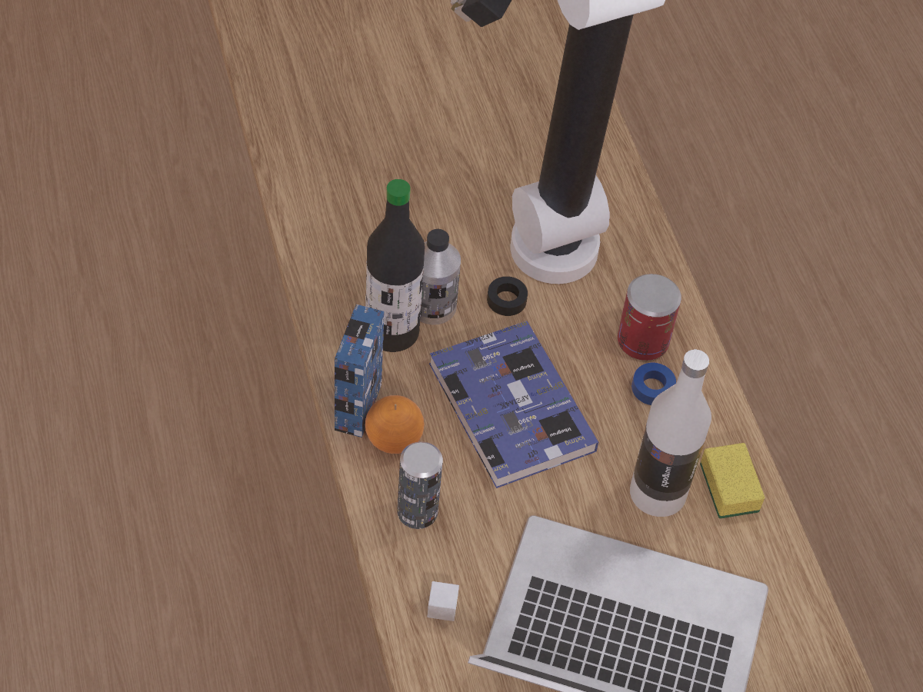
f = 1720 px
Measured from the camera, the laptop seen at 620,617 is 2.15 metres away.
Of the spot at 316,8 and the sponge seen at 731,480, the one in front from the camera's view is the sponge seen at 731,480.
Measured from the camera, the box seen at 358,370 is 2.18 metres away.
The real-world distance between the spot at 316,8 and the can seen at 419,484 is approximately 0.99 metres.
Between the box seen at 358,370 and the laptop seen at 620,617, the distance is 0.45 metres.
